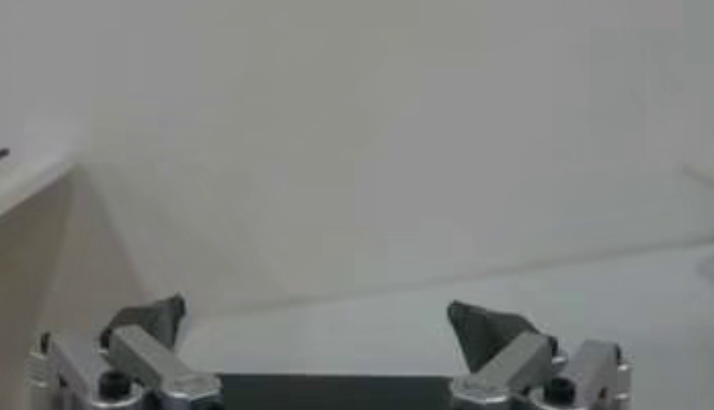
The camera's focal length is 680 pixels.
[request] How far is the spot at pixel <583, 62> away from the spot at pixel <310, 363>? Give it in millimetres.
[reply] It's about 364 mm.
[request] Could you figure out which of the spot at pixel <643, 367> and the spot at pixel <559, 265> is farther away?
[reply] The spot at pixel <559, 265>, I'd say.
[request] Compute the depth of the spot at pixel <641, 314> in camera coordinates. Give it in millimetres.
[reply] I'd say 570 mm.
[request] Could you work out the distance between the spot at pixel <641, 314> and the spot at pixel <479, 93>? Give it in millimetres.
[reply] Somewhere around 232 mm.
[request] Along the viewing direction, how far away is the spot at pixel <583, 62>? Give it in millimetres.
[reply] Around 625 mm.
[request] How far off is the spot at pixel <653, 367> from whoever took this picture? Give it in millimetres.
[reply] The depth is 507 mm.
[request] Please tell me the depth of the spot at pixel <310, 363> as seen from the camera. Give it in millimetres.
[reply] Estimated at 598 mm.
